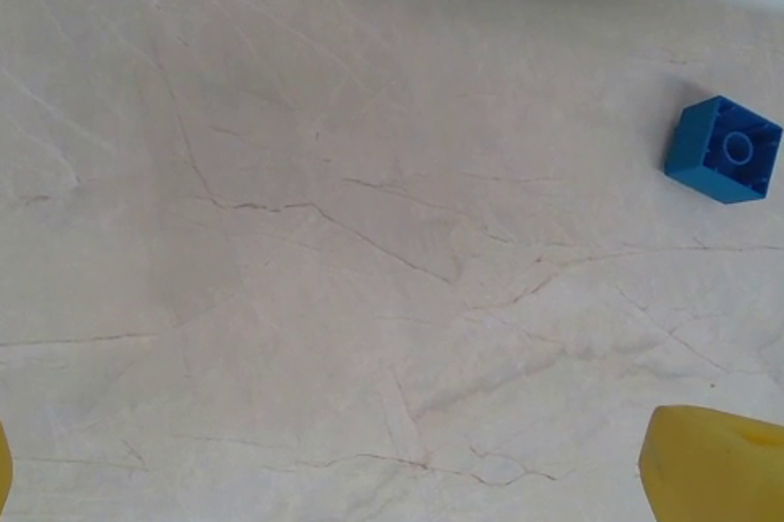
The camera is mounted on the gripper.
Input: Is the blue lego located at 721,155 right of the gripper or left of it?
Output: The side of the gripper that the blue lego located at 721,155 is on is the right.
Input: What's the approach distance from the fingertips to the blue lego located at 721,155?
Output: Moving straight along its axis, the tool tip reaches the level of the blue lego located at 721,155 after 158 millimeters.
